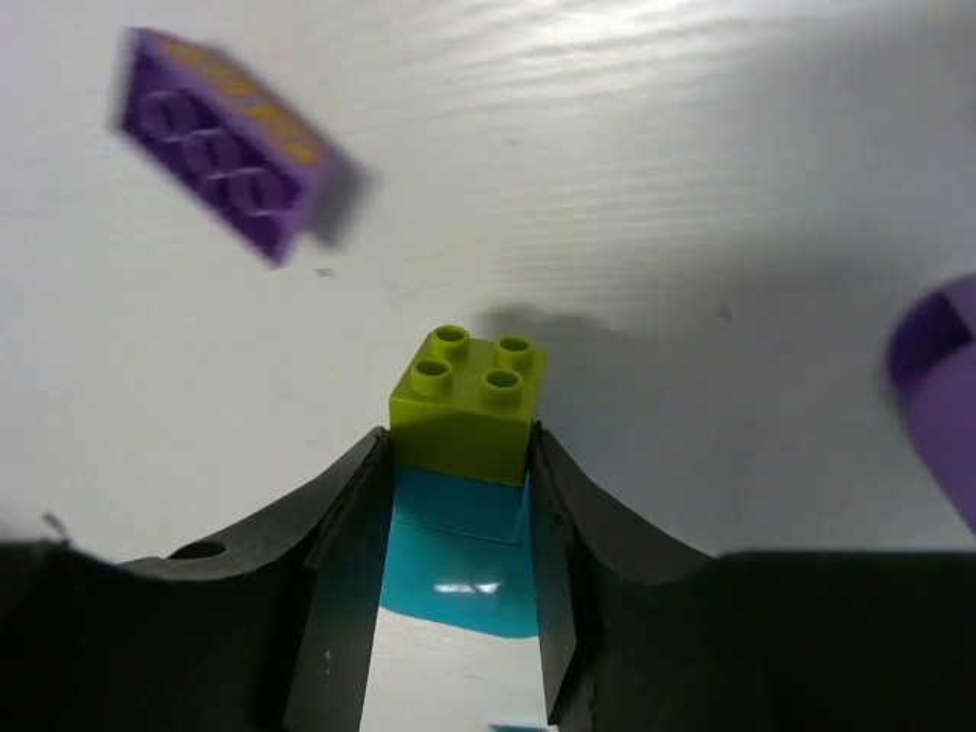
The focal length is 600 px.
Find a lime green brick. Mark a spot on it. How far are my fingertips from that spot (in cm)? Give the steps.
Where the fingertips would meet: pixel (463, 441), depth ≈ 14.9 cm
Lime green brick: pixel (462, 403), depth ≈ 13.3 cm
Ahead = object depth − fingertip depth = 13.3 − 14.9 = -1.6 cm
Right of the fingertips ≈ 0.1 cm
Down from the fingertips ≈ -1.0 cm
Total distance = √(ahead² + right² + down²) = √((-1.6)² + 0.1² + (-1.0)²) = 1.9 cm
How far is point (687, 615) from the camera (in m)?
0.04
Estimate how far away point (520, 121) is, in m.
0.15
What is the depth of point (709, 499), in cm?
17.6
